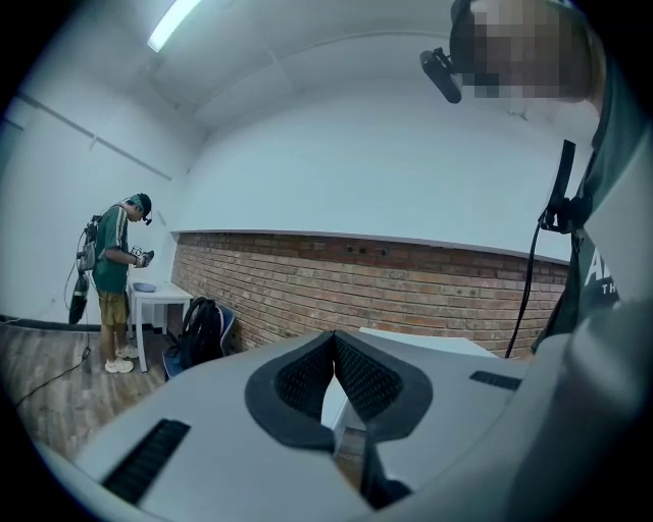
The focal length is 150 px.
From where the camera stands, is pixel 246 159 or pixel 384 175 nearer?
pixel 384 175

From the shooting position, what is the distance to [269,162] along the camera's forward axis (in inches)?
42.74

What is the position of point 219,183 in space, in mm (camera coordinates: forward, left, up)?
(1267, 1089, 758)

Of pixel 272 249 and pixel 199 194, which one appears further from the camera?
pixel 199 194

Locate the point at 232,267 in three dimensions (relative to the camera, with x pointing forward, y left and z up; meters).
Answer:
(1.186, 0.821, -0.079)

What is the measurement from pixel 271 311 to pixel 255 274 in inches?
12.08

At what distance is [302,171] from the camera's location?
966 millimetres

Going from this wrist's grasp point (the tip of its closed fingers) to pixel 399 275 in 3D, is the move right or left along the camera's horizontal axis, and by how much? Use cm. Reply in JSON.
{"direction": "right", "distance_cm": 38.3}

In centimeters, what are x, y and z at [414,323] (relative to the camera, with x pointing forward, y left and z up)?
(73.4, -46.5, -35.4)

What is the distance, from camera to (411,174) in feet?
2.462

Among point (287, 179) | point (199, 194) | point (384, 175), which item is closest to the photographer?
point (384, 175)

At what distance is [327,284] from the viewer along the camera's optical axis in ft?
3.008

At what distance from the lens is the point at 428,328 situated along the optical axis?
0.707 meters

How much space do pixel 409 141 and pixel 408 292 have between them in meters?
0.945

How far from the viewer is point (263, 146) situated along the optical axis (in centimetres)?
116.4

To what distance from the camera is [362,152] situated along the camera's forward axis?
2.826 ft

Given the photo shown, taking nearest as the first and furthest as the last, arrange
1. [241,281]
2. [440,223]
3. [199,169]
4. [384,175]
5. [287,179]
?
[440,223] → [384,175] → [287,179] → [241,281] → [199,169]

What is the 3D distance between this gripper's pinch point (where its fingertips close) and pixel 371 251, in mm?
809

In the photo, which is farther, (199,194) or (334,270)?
(199,194)

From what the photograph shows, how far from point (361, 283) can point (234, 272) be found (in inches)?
40.35

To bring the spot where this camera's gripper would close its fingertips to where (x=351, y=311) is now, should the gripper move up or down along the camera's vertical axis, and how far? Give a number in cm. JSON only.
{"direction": "down", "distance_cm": 24.9}

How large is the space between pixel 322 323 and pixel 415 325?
0.527m

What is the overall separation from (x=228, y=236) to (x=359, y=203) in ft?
3.941

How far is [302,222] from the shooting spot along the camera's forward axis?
891 mm

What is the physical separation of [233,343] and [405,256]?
1.427 meters

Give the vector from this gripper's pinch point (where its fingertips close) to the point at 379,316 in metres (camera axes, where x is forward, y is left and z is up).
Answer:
(0.687, -0.270, -0.268)

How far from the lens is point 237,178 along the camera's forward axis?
3.870ft
